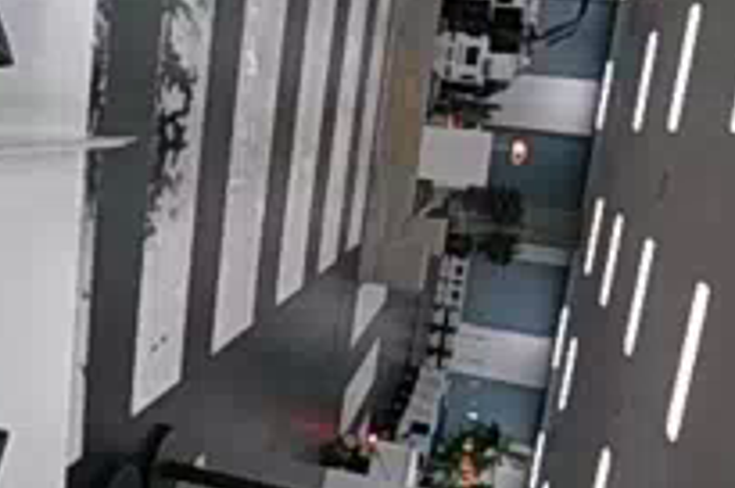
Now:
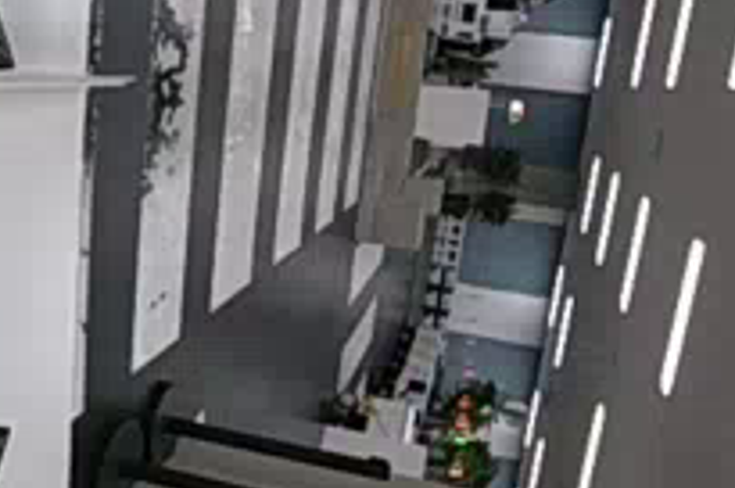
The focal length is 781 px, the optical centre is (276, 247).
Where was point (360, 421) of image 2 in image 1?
[362, 464]
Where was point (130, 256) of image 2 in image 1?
[132, 298]
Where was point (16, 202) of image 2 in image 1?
[12, 265]
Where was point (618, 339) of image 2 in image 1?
[623, 382]
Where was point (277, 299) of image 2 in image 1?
[278, 341]
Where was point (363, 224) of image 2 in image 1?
[366, 265]
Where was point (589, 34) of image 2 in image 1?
[591, 76]
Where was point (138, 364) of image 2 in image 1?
[137, 407]
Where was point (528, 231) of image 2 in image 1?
[532, 271]
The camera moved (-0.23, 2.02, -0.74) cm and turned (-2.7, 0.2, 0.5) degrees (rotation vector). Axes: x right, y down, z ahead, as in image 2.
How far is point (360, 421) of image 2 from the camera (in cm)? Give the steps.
Match in image 1: (362, 464)
Lens distortion: small
With the camera's turn undone = (362, 464) rotated by (2.7, -0.2, -0.5) degrees = (360, 424)
Shift in y = 424 - 421 = 3 px, too small to triangulate
Estimated depth: about 707.2 cm
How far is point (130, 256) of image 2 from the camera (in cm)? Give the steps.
Match in image 1: (132, 298)
Lens distortion: small
With the camera's turn undone = (132, 298) rotated by (2.7, -0.2, -0.5) degrees = (130, 262)
Shift in y = 262 - 256 = 6 px, too small to triangulate
Estimated depth: about 250.7 cm
